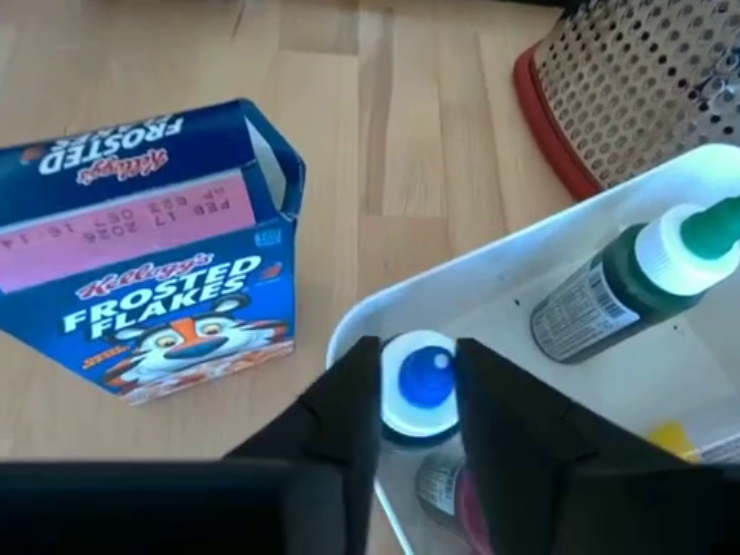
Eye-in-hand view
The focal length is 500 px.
**Question:** If the gripper were directly over the blue-capped bottle at [423, 380] but should be over the green-capped bottle at [649, 278], which way should it shift to correct the error, right or left?
**Answer:** right

**Question:** Suppose the arm on whichever side of the frame is closer handles the white tub at [625, 201]. Is that the left-side arm?
**Answer:** no

**Question:** Looking from the bottom of the picture upward, is the green-capped bottle at [649, 278] seen later than the blue-capped bottle at [423, 380]?
**Answer:** yes

**Question:** If a marble started at the green-capped bottle at [649, 278] and rolled straight toward the left edge of the photo, would it cross the photo's centre line?
**Answer:** yes

**Question:** After a quarter turn to the left, which edge would the white tub at [625, 201] be closer to, the top or bottom?
**Answer:** top

